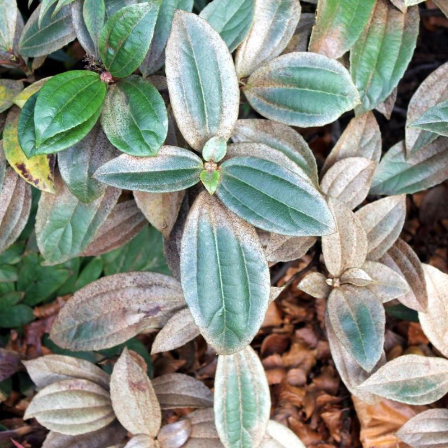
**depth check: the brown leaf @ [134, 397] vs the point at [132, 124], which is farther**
I think the brown leaf @ [134, 397].

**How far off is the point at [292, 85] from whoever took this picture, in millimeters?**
564 millimeters from the camera.

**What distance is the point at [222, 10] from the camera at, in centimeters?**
Somewhere near 56.3 centimeters.

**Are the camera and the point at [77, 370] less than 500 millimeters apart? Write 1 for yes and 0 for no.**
0

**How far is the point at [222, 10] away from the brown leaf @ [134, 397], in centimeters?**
About 28.8 centimeters apart.

